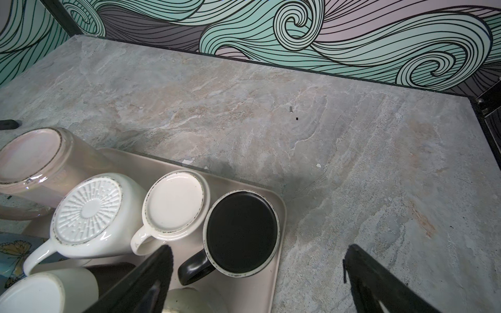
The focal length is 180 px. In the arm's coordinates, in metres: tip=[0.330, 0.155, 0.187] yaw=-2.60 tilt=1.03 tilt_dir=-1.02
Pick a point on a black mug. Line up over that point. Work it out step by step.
Black mug: pixel (241, 233)
Going straight down, the gripper lands at: (256, 262)
Error right in the image ≈ -0.015 m
Error up in the image ≈ 0.024 m
Image right, in the arm's axes = (cos(yaw), sin(yaw)) = (cos(-2.60), sin(-2.60)) = (-0.857, -0.516)
Image up, in the arm's axes = (-sin(yaw), cos(yaw)) = (0.516, -0.857)
Move = error right × image right + error up × image up = -0.015 × (-0.857, -0.516) + 0.024 × (0.516, -0.857) = (0.025, -0.013) m
Target = tip + move = (0.330, 0.155) + (0.025, -0.013) = (0.355, 0.142) m
Length of the move = √(0.025² + (-0.013)²) = 0.028 m
Lined up already (within 0.02 m)? 0.028 ≥ 0.02, so no
